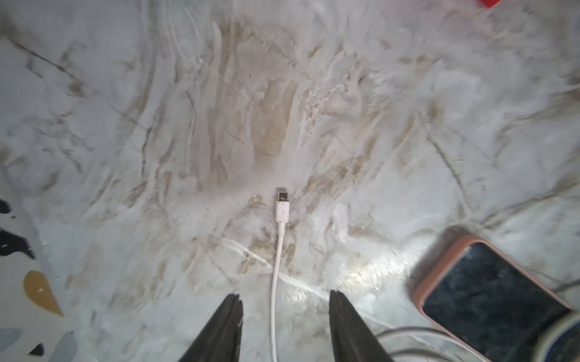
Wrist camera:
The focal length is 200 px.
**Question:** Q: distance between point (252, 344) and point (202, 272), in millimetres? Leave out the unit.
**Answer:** 77

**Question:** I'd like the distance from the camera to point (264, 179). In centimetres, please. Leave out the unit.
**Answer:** 16

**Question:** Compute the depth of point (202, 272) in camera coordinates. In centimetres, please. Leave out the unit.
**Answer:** 17

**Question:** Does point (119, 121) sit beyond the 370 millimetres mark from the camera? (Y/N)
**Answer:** N.

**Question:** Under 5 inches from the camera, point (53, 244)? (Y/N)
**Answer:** N.

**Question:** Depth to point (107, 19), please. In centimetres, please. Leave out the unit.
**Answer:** 14

